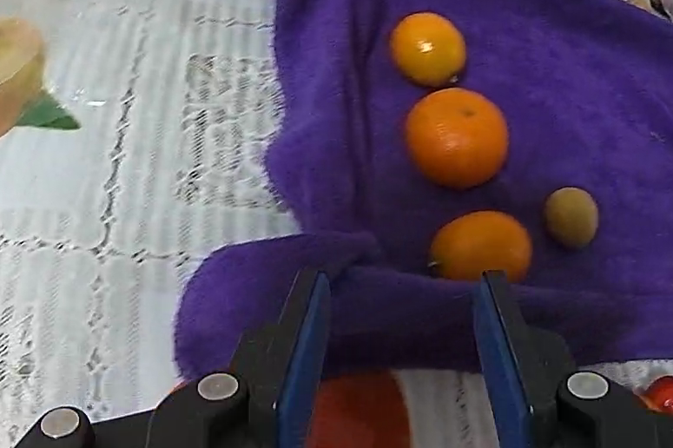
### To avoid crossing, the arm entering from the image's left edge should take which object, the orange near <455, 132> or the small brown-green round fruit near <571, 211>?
the orange

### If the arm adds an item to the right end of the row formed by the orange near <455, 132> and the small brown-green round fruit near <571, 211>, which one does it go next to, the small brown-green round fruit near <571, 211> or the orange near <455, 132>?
the small brown-green round fruit

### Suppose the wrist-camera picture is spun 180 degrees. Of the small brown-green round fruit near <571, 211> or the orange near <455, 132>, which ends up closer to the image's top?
the small brown-green round fruit

